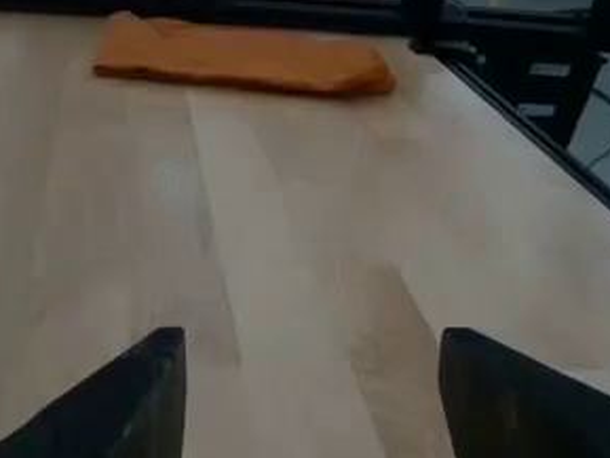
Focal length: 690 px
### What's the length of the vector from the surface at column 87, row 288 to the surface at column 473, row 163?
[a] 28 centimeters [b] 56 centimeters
a

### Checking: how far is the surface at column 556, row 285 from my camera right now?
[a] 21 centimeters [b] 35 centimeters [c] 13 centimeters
b

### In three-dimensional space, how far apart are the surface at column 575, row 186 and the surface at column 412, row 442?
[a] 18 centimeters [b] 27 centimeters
b

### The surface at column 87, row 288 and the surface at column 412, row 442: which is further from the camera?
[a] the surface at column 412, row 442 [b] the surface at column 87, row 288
b

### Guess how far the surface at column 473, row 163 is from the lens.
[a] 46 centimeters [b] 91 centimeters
a

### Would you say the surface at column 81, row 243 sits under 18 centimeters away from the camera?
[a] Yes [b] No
b

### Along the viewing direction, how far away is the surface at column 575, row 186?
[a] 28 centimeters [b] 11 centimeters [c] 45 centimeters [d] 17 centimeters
c

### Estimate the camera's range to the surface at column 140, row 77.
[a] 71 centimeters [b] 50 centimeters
b

